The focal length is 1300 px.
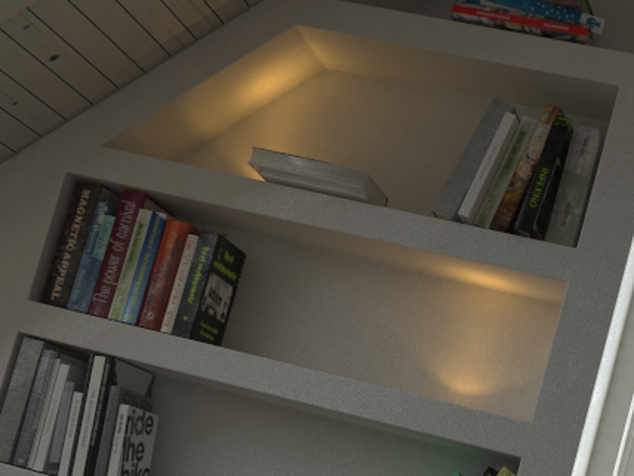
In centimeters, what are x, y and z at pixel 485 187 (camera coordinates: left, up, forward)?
(-31, 9, 246)

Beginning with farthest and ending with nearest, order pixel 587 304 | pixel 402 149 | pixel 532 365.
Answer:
pixel 402 149, pixel 532 365, pixel 587 304

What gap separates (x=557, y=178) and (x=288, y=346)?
0.65m

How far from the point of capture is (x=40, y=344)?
2.65 meters

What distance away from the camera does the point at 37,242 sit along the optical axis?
270cm

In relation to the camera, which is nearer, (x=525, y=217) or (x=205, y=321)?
(x=525, y=217)

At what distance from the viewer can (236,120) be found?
287 cm

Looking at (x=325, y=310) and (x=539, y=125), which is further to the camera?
(x=325, y=310)

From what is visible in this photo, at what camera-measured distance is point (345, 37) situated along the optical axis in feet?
8.68

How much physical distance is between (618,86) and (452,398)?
0.68 m

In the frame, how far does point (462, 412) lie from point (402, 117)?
704 mm

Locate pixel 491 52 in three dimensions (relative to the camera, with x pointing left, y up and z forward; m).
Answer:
(-0.33, 0.35, 2.53)

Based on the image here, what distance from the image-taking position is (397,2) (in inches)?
109

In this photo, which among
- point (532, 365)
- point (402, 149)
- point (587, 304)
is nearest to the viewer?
point (587, 304)

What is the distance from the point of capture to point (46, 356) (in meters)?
2.64

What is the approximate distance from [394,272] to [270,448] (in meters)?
0.44

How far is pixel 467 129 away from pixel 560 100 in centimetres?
21

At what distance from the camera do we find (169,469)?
2.71 m

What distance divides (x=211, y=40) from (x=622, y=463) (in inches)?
46.0

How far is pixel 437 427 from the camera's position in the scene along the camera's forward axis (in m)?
2.36

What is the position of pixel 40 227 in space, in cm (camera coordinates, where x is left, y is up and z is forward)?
(54, 1, 271)

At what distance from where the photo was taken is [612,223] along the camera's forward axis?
237 centimetres

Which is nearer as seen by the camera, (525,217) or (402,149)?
(525,217)
